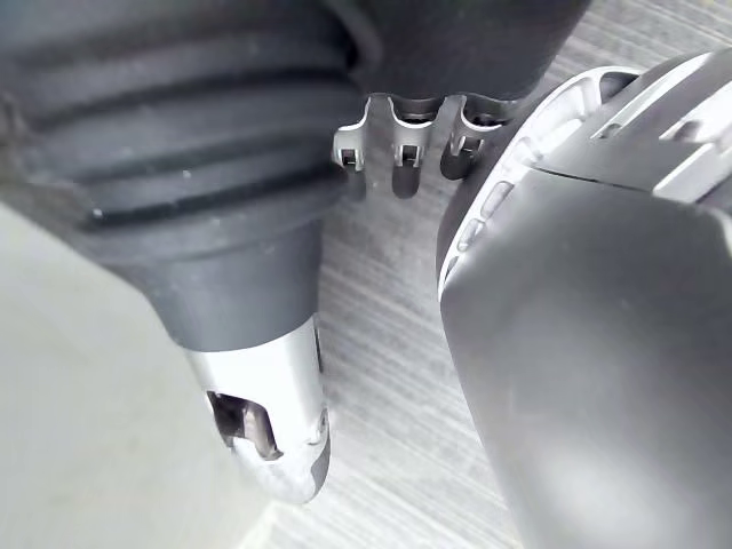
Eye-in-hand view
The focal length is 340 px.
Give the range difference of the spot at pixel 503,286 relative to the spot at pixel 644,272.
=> 2.1 centimetres
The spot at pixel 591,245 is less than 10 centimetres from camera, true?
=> yes
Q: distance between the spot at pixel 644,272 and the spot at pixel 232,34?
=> 7.4 centimetres
